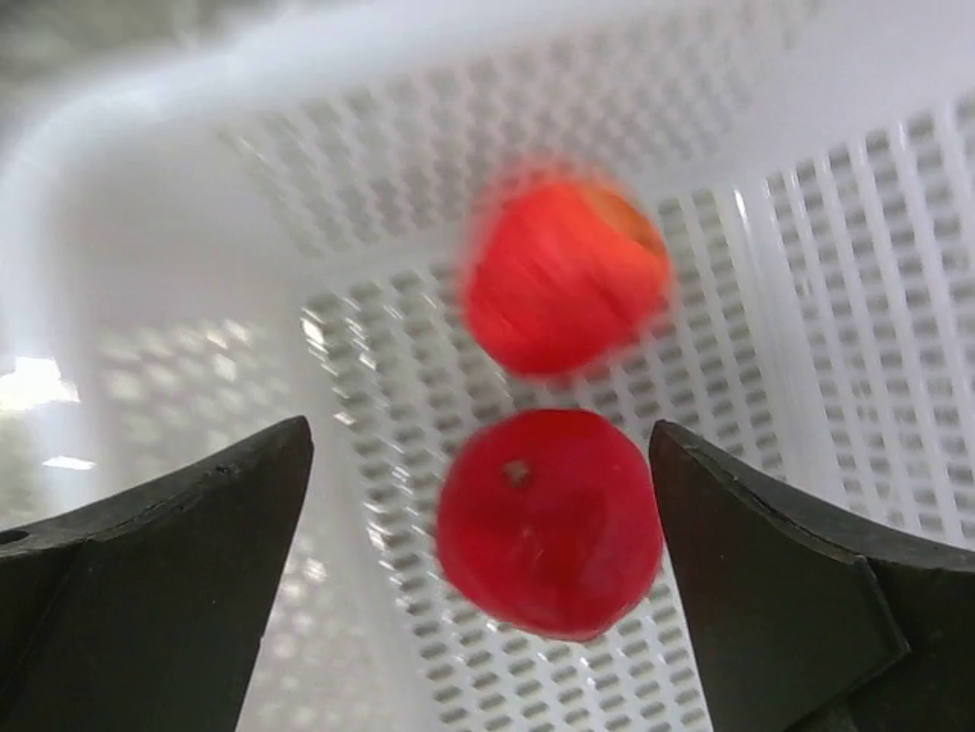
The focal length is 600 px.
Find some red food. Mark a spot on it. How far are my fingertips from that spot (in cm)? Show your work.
Where the fingertips would meet: pixel (477, 437), depth ≈ 14.9 cm
Red food: pixel (550, 534), depth ≈ 18.3 cm
Ahead = object depth − fingertip depth = 18.3 − 14.9 = 3.4 cm
Right of the fingertips ≈ 2.1 cm
Down from the fingertips ≈ 3.4 cm
Total distance = √(ahead² + right² + down²) = √(3.4² + 2.1² + 3.4²) = 5.2 cm
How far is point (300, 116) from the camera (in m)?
0.140
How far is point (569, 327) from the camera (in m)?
0.181
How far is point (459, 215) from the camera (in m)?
0.225
